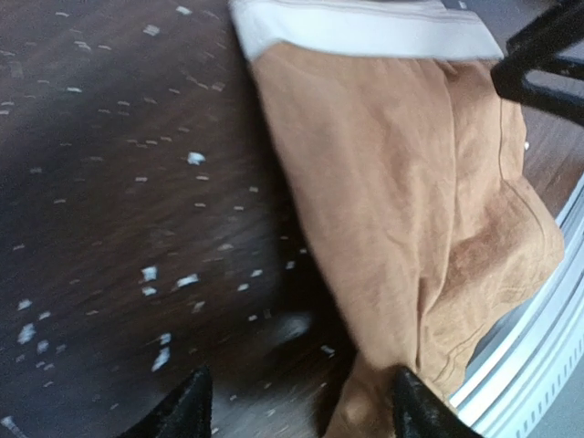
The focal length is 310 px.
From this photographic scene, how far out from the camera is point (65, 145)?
0.103m

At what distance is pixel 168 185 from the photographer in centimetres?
11.6

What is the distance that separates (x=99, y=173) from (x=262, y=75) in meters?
0.079

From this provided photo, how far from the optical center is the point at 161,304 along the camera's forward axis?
11.4 centimetres

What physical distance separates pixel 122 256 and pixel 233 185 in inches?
2.15

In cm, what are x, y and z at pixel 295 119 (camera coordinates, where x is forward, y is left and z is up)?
(11.1, 0.2, 4.1)

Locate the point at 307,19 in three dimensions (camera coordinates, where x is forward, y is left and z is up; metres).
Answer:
(0.124, -0.003, 0.100)

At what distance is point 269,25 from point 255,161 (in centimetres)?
6.4

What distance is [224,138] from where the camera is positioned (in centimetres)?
12.3

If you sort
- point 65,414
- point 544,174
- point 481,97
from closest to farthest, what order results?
point 65,414
point 481,97
point 544,174

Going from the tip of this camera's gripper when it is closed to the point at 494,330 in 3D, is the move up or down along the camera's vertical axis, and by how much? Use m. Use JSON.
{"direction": "down", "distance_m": 0.019}

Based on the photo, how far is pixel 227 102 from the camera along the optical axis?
0.123 m

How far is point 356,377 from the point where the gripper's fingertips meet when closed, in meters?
0.027

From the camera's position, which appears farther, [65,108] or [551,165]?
[551,165]

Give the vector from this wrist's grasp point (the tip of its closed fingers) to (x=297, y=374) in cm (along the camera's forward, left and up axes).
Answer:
(3.5, 0.2, -1.4)

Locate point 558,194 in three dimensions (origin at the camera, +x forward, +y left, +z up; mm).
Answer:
(190, -212, 27)

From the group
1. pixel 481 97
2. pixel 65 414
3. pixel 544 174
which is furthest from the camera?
pixel 544 174

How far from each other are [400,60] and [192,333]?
0.537ft

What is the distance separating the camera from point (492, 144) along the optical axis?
14.9 cm

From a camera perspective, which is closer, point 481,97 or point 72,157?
point 72,157

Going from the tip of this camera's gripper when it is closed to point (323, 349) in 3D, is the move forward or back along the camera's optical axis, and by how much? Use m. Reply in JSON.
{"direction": "forward", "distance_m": 0.039}

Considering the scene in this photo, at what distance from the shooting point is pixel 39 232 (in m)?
0.099

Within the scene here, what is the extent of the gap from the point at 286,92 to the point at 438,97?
0.084 meters

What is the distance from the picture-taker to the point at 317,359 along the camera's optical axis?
13.1cm

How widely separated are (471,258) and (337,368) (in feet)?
0.280

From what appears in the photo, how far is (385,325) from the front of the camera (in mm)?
100

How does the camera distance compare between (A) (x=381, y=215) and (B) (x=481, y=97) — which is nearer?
(A) (x=381, y=215)
